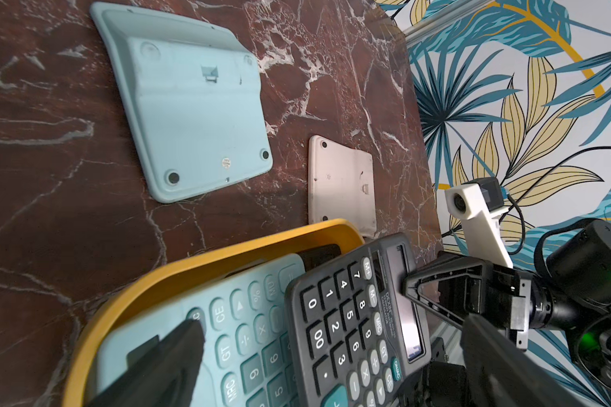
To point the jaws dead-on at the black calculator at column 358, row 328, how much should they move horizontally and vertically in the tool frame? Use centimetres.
2.0 cm to the right, 10.2 cm down.
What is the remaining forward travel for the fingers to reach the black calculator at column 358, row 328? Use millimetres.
72 mm.
